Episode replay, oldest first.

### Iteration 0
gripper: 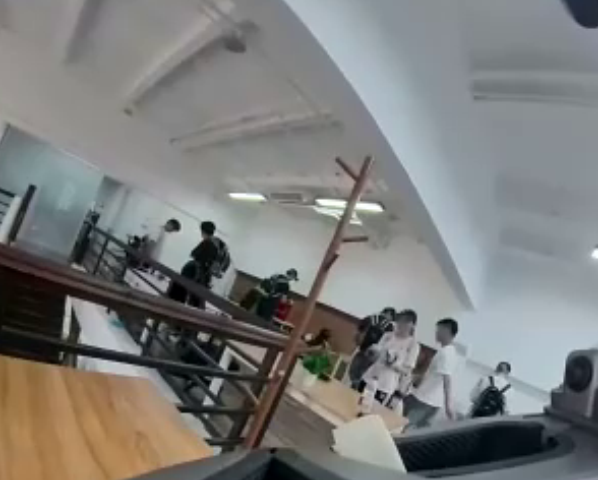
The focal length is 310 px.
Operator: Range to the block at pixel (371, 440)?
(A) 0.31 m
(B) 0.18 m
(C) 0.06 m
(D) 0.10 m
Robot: D
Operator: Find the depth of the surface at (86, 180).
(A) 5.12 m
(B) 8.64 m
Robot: A

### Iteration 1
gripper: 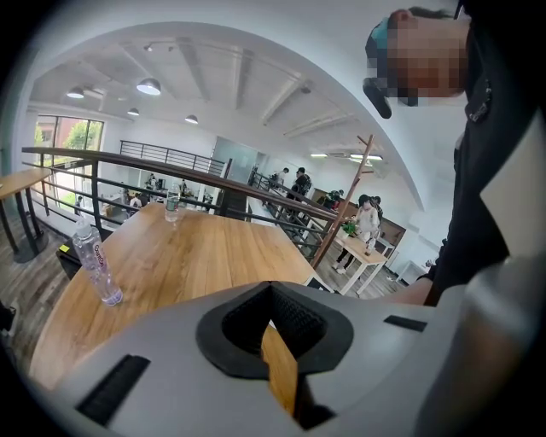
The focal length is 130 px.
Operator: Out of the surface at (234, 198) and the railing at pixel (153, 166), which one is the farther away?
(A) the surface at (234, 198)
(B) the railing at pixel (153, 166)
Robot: A
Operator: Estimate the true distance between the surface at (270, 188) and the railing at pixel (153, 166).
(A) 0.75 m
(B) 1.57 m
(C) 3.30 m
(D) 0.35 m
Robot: C
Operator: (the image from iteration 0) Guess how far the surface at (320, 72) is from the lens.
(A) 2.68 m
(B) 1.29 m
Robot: B
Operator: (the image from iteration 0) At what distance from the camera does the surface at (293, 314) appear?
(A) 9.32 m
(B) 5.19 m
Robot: B
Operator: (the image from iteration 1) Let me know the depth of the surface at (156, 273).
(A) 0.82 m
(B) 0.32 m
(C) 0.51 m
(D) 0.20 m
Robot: B
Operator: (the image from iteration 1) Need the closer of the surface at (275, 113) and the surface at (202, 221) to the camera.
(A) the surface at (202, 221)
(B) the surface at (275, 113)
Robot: A
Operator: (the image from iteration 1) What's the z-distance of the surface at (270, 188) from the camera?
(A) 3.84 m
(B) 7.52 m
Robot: A
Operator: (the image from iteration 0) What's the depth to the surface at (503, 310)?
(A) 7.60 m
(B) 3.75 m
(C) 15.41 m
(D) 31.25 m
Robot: B
